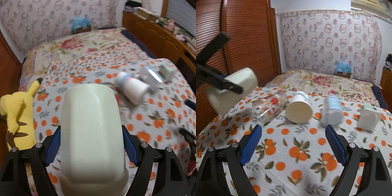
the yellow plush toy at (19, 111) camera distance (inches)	14
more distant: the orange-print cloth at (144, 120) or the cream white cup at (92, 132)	orange-print cloth
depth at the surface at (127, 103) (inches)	10
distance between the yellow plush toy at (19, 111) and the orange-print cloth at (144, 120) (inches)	21
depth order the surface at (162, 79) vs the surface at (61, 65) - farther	surface at (61, 65)
